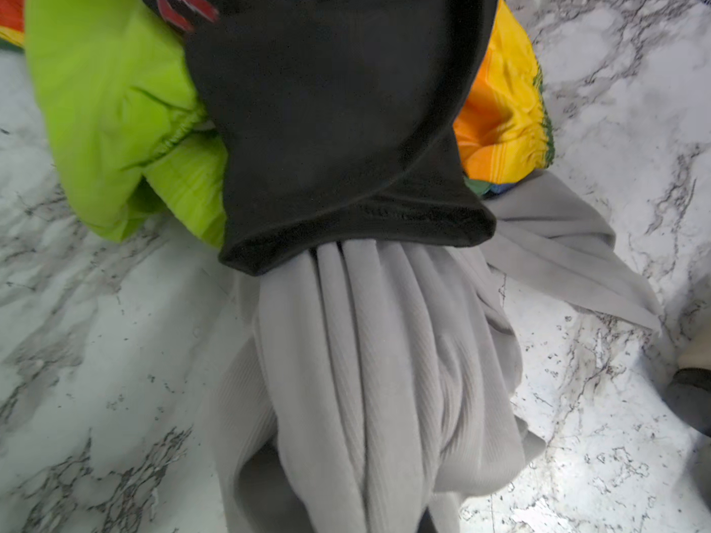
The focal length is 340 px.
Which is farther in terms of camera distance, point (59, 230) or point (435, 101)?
point (59, 230)

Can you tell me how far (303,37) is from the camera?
0.125 meters

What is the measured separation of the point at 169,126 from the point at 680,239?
332 millimetres

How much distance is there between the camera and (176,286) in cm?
22.9

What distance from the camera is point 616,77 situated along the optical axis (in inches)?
11.36

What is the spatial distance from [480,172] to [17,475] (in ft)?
1.011

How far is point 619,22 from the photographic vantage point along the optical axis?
0.311m

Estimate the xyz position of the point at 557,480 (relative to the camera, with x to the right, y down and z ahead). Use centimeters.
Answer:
(12.0, 11.9, 18.6)

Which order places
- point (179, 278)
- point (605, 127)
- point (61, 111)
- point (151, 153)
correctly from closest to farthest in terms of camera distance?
point (151, 153)
point (61, 111)
point (179, 278)
point (605, 127)

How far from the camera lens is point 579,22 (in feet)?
1.018

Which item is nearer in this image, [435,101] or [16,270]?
[435,101]

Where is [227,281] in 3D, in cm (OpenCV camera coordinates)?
(-8.3, 1.0, 23.0)

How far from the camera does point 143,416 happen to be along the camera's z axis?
0.202m

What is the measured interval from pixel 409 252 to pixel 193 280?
0.171 meters

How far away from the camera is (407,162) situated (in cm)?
12.0

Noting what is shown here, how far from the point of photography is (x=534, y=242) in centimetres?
22.4

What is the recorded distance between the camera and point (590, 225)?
22.2 cm

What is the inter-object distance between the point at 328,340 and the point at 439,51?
11.5 cm

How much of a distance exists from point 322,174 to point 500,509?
196mm

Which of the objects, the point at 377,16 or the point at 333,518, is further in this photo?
the point at 377,16

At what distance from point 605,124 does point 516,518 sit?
0.285 metres

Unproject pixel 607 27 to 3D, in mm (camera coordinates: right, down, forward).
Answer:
(232, -205, 308)

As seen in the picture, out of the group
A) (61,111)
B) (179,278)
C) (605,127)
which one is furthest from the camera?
(605,127)
